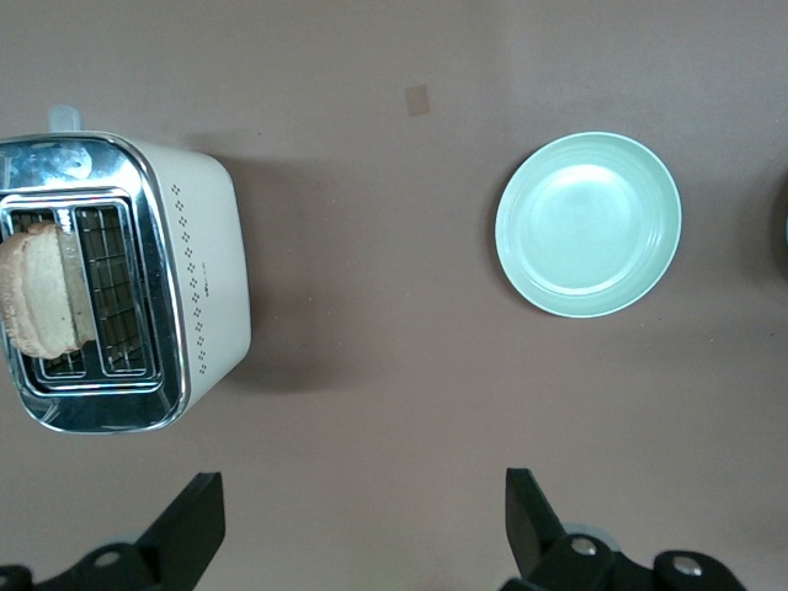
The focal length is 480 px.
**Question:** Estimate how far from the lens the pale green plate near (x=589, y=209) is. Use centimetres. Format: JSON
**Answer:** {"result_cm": 52.3}

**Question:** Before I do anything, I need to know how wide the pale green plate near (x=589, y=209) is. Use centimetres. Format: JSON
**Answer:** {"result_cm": 19.8}

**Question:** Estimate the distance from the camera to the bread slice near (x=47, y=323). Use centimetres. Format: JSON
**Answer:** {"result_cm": 35.4}

